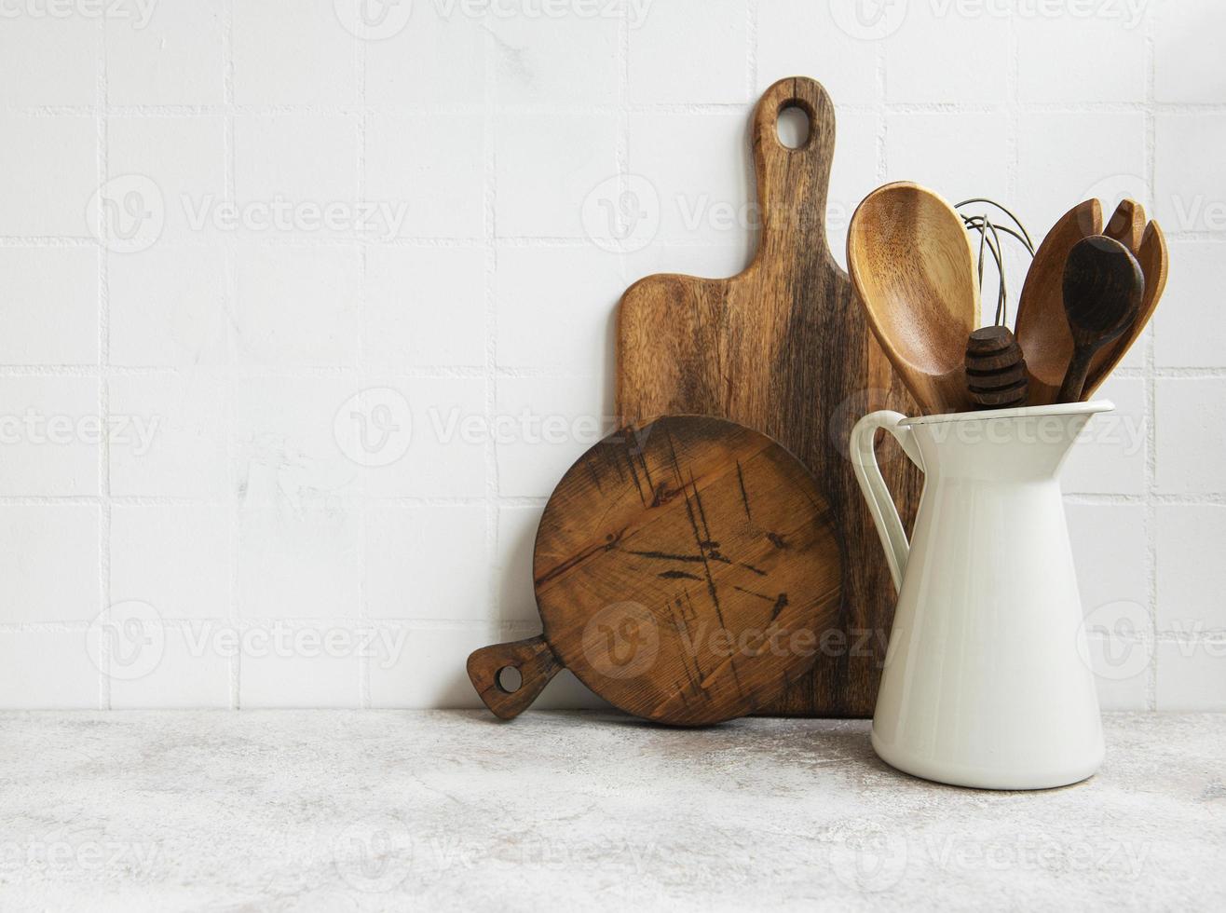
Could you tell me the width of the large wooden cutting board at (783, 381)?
0.184m.

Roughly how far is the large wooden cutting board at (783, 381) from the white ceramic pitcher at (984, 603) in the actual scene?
0.216m.

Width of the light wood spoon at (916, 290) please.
0.070m.

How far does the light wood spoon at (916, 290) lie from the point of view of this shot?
0.717m.

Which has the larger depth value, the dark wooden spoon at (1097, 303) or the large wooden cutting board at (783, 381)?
The large wooden cutting board.

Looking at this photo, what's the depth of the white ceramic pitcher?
0.662m.

